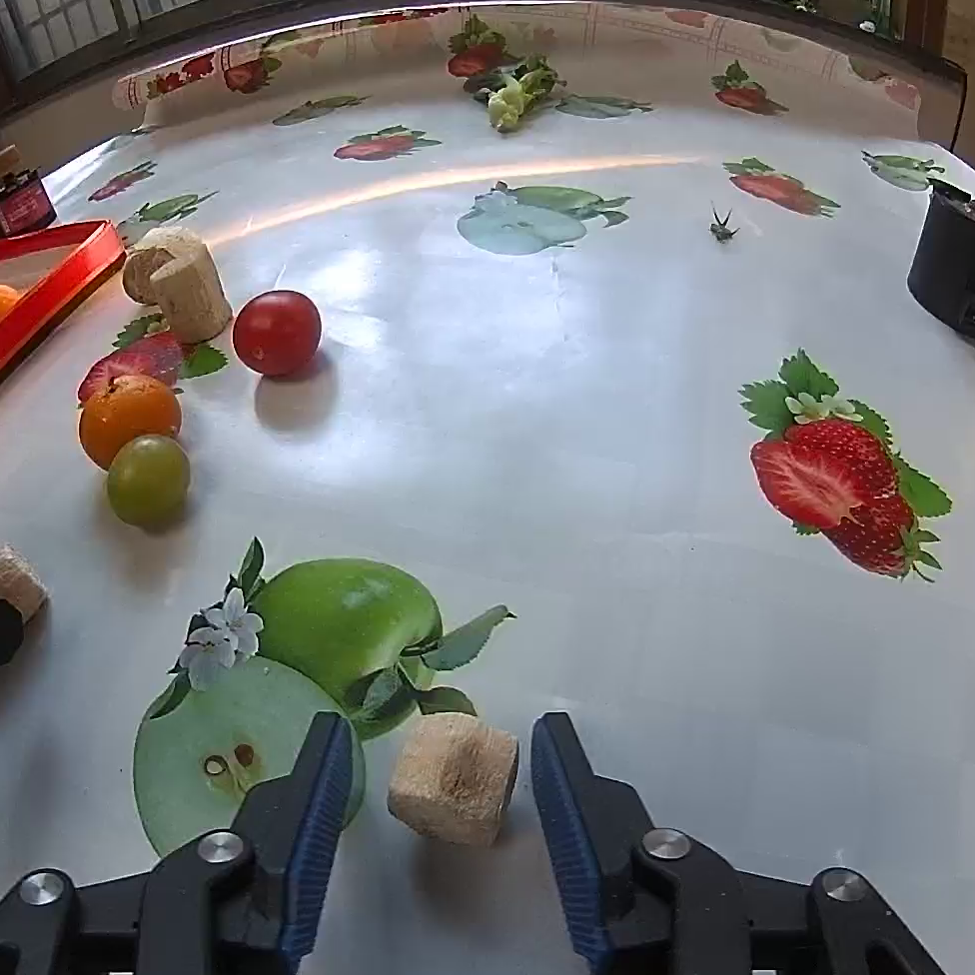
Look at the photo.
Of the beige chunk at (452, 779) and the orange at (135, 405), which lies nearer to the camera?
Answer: The beige chunk
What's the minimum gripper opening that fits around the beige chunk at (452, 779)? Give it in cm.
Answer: 2.2 cm
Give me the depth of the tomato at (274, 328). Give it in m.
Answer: 0.192 m
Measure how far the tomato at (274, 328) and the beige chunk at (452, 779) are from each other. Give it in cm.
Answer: 15.9 cm
